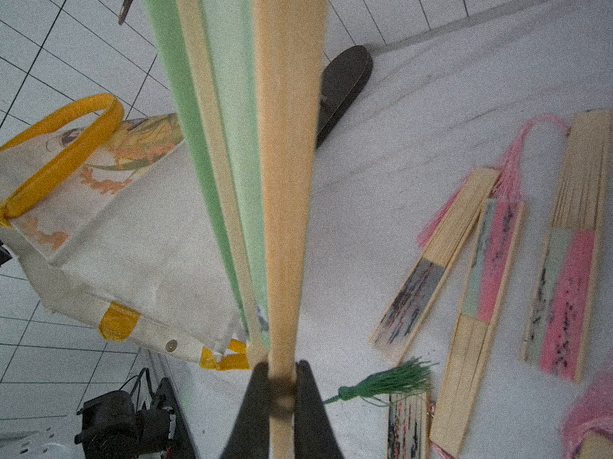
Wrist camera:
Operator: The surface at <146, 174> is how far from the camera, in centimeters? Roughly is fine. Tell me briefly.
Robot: 20 cm or so.
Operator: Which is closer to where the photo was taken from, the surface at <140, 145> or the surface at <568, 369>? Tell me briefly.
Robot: The surface at <568, 369>.
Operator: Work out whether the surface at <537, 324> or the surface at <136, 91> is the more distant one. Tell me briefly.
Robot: It's the surface at <136, 91>.
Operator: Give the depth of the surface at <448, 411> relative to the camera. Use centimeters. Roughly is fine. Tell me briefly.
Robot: Around 23 cm.
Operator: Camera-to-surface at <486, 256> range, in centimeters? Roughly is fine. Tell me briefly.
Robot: The surface at <486, 256> sits about 26 cm away.
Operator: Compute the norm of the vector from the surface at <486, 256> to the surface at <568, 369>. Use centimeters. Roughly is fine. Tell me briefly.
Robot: Around 9 cm.
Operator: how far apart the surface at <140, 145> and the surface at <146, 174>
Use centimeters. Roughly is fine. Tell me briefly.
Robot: Roughly 5 cm.
